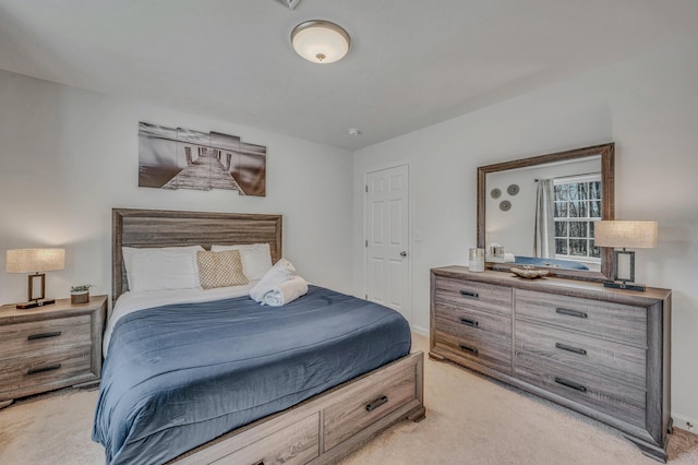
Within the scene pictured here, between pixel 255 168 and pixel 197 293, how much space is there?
1678 mm

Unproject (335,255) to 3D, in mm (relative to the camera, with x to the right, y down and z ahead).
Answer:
(-201, 346, 4363)

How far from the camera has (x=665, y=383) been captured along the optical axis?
5.89ft

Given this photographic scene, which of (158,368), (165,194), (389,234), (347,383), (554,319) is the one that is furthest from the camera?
(389,234)

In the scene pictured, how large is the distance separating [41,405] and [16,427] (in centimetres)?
23

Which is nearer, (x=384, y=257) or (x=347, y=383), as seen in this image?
(x=347, y=383)

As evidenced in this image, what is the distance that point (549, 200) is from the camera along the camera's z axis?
255 centimetres

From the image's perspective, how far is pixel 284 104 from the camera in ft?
9.51

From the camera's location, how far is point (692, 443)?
70.1 inches

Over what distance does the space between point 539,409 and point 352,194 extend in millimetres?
3361

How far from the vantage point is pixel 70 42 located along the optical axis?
6.44 ft

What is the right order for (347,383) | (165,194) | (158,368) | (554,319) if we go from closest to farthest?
(158,368), (347,383), (554,319), (165,194)

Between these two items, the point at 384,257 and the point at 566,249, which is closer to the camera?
the point at 566,249

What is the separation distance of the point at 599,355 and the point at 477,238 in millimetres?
1361

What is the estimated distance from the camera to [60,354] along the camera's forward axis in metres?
2.21

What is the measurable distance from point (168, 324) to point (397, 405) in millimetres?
1486

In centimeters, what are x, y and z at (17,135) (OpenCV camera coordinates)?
(-270, -79, 241)

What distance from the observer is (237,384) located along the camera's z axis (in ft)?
4.13

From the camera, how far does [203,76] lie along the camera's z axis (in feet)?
7.85

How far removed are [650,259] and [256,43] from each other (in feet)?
10.1

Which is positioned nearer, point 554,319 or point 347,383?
point 347,383

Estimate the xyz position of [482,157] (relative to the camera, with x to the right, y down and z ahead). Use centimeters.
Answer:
(137, -77, 304)

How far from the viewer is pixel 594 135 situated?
90.9 inches
